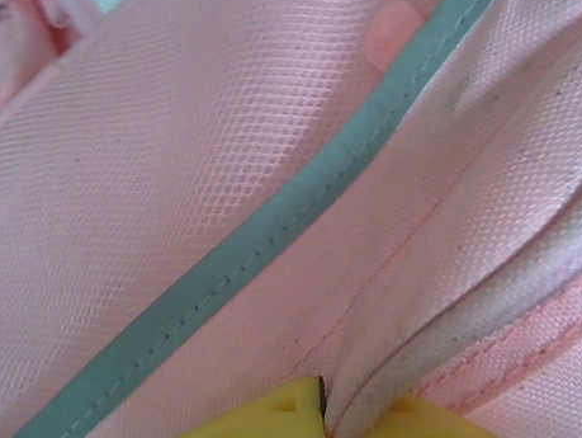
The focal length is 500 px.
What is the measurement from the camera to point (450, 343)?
0.07m

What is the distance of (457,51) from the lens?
9.7 centimetres

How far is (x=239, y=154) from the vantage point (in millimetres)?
103

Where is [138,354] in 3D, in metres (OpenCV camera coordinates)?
(-0.030, 0.027, 0.101)

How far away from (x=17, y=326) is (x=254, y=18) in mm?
85

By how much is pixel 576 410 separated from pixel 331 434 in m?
0.05

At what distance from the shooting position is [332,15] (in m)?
0.11

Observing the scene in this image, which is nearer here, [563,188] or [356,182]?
[563,188]

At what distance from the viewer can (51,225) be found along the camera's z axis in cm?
11.6

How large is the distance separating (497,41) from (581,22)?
0.046 ft

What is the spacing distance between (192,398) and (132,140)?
5.8cm

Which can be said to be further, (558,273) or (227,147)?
(227,147)

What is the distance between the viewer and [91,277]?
109 mm

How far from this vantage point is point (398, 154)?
97mm

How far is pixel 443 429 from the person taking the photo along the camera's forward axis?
70 mm

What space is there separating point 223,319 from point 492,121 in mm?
64

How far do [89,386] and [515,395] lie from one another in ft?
0.27

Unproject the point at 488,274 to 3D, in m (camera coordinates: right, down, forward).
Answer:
(0.029, 0.008, 0.072)

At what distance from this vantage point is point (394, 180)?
9.5 cm

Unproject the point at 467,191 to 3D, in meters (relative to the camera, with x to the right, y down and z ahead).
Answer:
(0.028, -0.004, 0.078)

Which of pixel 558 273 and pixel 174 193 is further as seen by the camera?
pixel 174 193
